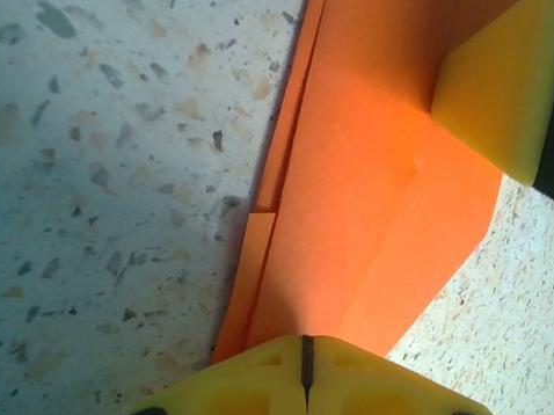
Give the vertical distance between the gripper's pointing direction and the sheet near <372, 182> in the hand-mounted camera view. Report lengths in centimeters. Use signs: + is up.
3
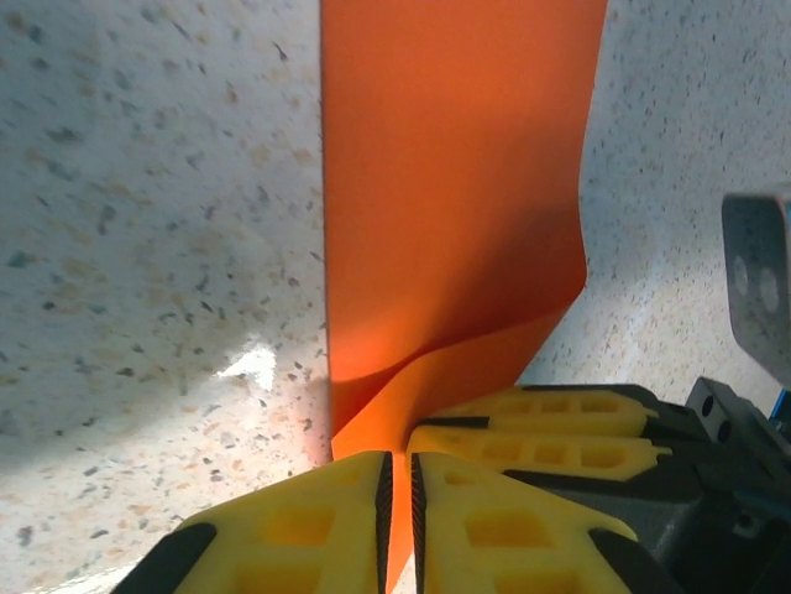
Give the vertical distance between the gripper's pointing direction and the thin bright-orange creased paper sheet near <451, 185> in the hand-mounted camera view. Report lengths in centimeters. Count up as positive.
4
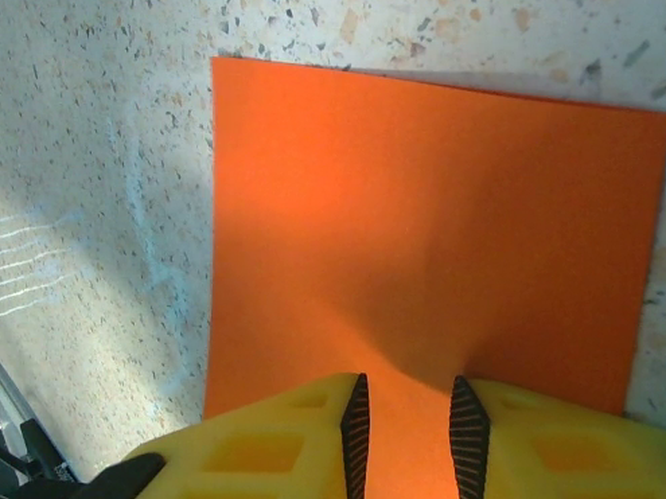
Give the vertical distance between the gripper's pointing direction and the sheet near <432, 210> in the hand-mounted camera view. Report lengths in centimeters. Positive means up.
3
